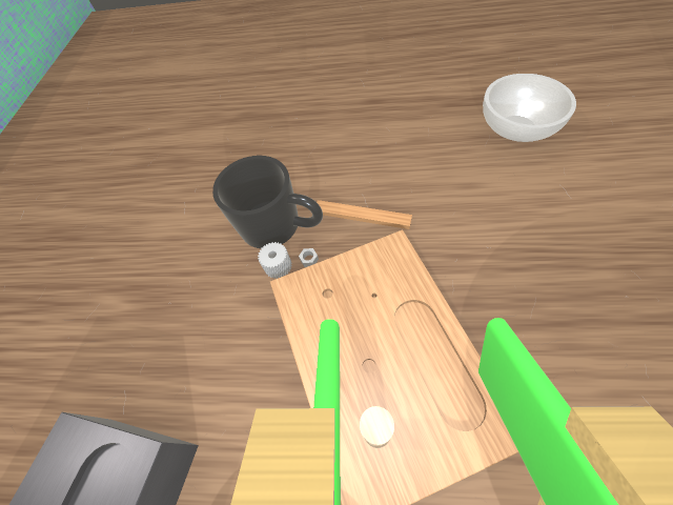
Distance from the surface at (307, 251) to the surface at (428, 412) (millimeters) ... 176
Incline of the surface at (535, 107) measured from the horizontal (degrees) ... 41
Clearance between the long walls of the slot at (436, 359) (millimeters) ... 35
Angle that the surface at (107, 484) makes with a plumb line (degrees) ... 90
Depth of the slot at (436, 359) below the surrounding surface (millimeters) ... 5
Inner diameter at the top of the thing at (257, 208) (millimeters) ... 63
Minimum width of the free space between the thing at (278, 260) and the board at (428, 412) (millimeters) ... 7
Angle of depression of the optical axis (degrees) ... 59
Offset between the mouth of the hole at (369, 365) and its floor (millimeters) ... 3
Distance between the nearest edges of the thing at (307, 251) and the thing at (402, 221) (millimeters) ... 47
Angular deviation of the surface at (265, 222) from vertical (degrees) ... 3
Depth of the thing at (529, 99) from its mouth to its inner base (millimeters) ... 36
